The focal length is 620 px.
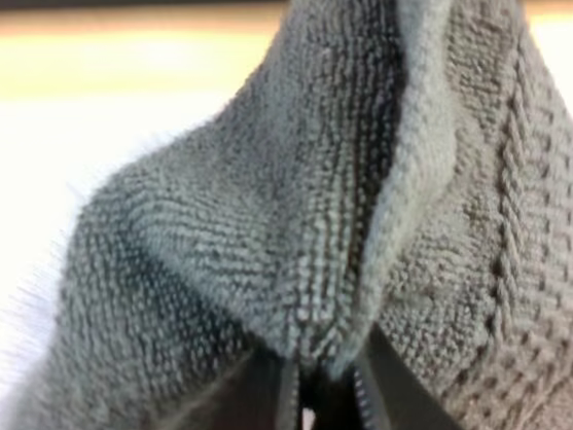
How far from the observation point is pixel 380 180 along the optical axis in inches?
4.29

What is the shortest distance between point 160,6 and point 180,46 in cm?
2.3

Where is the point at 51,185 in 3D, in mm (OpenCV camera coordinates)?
(-92, -12, 248)

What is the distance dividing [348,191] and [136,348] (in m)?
0.06

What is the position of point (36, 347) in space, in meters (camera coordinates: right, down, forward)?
(-0.092, 0.049, 0.233)

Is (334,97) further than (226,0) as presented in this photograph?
No

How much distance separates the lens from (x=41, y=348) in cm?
23.2

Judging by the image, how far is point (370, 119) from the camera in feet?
0.36

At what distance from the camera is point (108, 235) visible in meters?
0.14

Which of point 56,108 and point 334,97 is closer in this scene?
point 334,97

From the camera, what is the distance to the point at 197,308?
125 millimetres

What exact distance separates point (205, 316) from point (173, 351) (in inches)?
0.42

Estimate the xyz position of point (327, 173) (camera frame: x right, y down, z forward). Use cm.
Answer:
(0.7, -0.7, 10.8)

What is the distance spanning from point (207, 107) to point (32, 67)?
0.07m

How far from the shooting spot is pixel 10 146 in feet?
0.83

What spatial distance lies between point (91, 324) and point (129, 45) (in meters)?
0.17

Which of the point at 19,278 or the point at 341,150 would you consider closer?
the point at 341,150

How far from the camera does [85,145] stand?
0.25 meters

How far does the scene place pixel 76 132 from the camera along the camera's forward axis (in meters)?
0.26

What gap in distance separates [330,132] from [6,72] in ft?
0.66

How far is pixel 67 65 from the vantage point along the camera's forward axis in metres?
0.27
